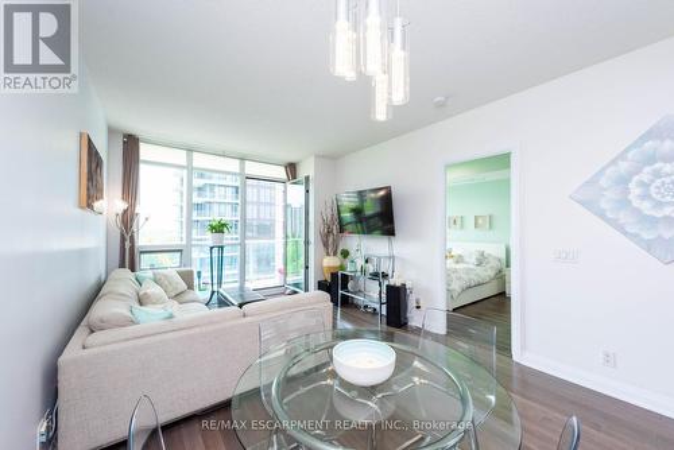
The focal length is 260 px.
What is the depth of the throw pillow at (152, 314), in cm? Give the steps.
Endpoints: (131, 314), (173, 314)
Real size ~ 29.6 cm
Size in the image = 173 - 131 = 42 px
Distance from the camera = focal length * real size / size in the image = 260 * 29.6 / 42 = 183.2 cm
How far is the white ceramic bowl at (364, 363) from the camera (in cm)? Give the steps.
Endpoints: (332, 362), (396, 362)
Real size ~ 30.5 cm
Size in the image = 396 - 332 = 64 px
Distance from the camera = focal length * real size / size in the image = 260 * 30.5 / 64 = 123.9 cm
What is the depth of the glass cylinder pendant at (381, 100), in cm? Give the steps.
Endpoints: (381, 73), (381, 121)
Real size ~ 26.0 cm
Size in the image = 121 - 73 = 48 px
Distance from the camera = focal length * real size / size in the image = 260 * 26.0 / 48 = 140.8 cm
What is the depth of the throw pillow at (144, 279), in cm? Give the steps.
Endpoints: (135, 278), (155, 278)
Real size ~ 24.9 cm
Size in the image = 155 - 135 = 20 px
Distance from the camera = focal length * real size / size in the image = 260 * 24.9 / 20 = 323.7 cm
